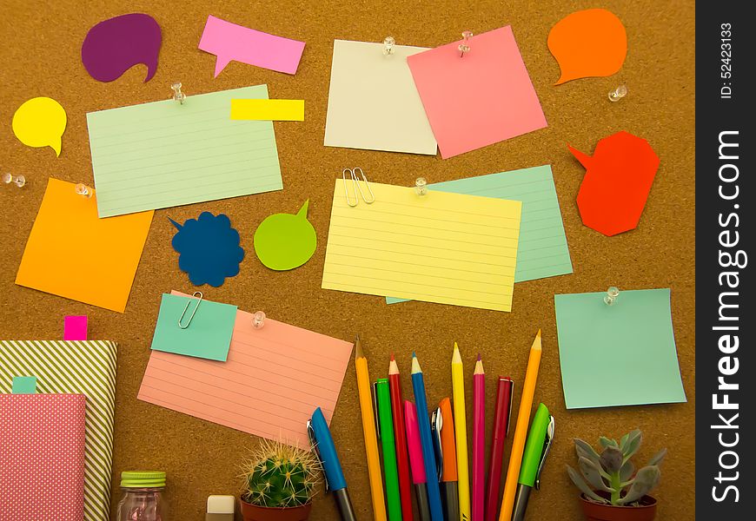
What's the range from the camera to the orange sticky note at column 82, row 249 (cm)? No need to be exact. Tell me briefly. Roughly 56 centimeters.
What depth would a depth sensor at the camera report for the teal note card at column 181, row 153 (cm)? No need to be exact. Tell me briefly. 57 centimeters or so.
Measure the straight-line distance from the blue flower shaped note at column 208, row 248 to the orange sticky note at column 82, row 249. Report lengths in cm. No need to be exact. Answer in a sentence. My estimate is 9 centimeters.
distance from camera to the pink paper note at column 254, row 380 (cm)? No need to be exact. Answer in a sentence. The camera is 55 centimeters from the pink paper note at column 254, row 380.
From where this photo was taken, how far away is the blue flower shaped note at column 208, row 248 (cm)? No need to be exact. Tell me briefly. 56 centimeters.
